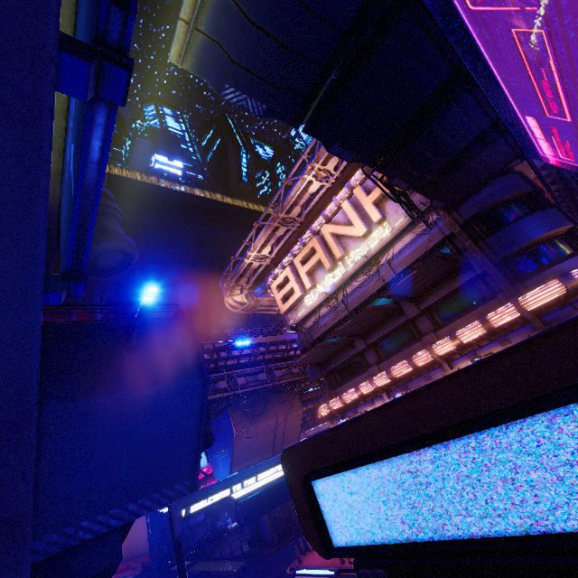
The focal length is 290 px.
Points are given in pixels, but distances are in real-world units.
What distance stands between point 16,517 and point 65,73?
9516 millimetres

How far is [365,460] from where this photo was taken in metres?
2.21

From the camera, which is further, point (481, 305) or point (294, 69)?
point (481, 305)

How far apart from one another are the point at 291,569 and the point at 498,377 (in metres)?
29.4

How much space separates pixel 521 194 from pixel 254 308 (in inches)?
1113

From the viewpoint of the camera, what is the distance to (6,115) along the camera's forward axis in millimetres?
3580

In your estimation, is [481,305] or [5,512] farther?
[481,305]

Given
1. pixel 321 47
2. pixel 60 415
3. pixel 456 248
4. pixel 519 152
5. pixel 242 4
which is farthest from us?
pixel 456 248

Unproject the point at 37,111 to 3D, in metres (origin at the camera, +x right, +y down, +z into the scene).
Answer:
(-3.17, -2.24, 3.64)

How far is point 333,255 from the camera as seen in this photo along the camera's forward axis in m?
23.7

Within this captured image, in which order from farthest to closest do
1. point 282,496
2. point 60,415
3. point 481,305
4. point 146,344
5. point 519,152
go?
point 481,305 → point 519,152 → point 282,496 → point 146,344 → point 60,415

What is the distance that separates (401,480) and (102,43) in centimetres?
599

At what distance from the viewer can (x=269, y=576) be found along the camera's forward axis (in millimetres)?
22562

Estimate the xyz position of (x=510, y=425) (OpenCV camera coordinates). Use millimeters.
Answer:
(1197, 739, 1561)

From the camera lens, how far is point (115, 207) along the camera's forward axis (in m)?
13.6

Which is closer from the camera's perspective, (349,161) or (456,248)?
(349,161)

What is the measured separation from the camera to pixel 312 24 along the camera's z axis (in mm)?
7207

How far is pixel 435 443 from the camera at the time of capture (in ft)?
6.00

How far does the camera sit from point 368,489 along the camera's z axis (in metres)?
2.21

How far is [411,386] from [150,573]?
5199cm

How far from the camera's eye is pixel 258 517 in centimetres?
1076

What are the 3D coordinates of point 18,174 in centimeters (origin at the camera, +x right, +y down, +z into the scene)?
(-396, -167, 423)

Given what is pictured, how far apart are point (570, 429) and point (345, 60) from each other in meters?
9.91
